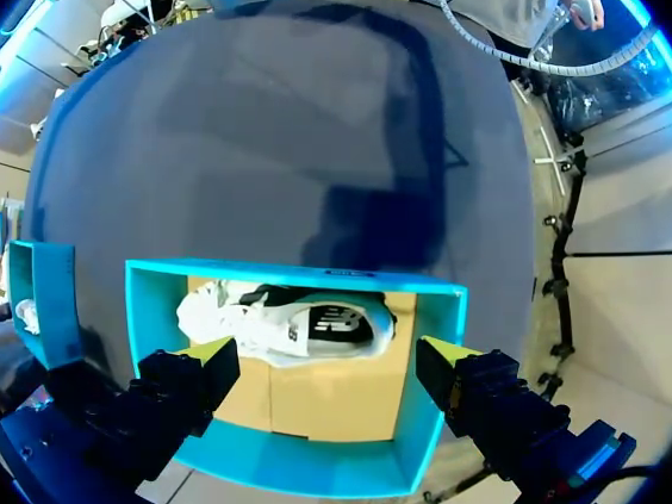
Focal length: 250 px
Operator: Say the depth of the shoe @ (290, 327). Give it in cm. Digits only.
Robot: 25.1
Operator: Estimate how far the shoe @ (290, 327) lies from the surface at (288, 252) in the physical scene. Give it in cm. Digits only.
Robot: 13.4
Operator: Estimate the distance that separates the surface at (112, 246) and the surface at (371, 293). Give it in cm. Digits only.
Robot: 50.6
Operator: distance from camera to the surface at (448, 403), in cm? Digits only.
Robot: 7.7
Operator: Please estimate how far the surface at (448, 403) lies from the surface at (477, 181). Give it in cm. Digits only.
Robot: 37.9
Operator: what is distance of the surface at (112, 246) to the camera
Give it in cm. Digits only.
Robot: 36.5
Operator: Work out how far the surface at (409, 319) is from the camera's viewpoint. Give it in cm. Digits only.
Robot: 35.1
